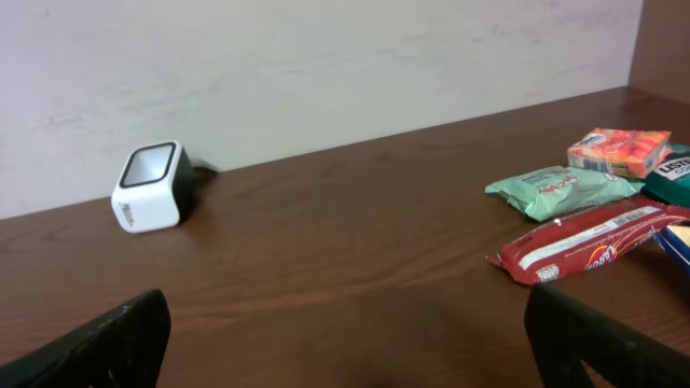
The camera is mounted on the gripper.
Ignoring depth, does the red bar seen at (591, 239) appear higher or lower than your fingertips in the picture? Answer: In the picture, the red bar seen at (591, 239) appears higher than the fingertips.
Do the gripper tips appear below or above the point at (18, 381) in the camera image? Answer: The gripper tips appear above the point at (18, 381) in the camera image.
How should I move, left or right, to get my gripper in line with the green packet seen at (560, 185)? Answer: That's right.
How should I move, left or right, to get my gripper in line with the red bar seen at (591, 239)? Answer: That's right.
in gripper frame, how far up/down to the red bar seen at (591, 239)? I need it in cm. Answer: The gripper's vertical error to the red bar seen at (591, 239), expressed in its own frame, is 9 centimeters down.
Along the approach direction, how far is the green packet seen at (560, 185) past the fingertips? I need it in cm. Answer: The green packet seen at (560, 185): 25 centimeters.
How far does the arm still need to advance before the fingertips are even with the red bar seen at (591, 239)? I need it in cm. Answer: About 18 centimeters, forward only.
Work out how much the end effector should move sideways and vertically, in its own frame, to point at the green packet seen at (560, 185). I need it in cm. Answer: It's 22 centimeters to the right and 7 centimeters down.
